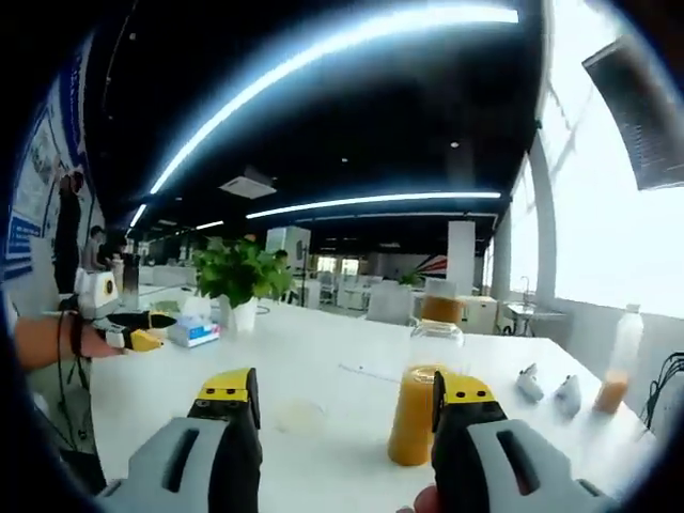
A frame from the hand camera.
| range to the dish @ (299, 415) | 30.3 cm |
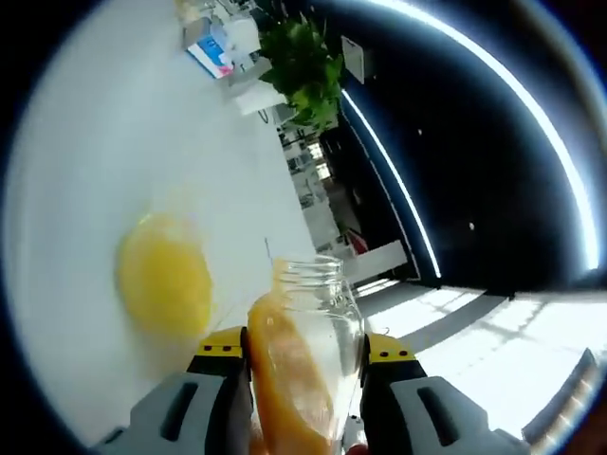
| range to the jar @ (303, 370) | 7.7 cm |
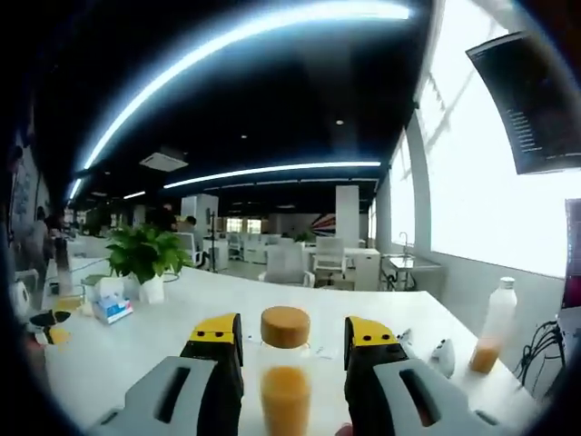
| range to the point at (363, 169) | 440.7 cm |
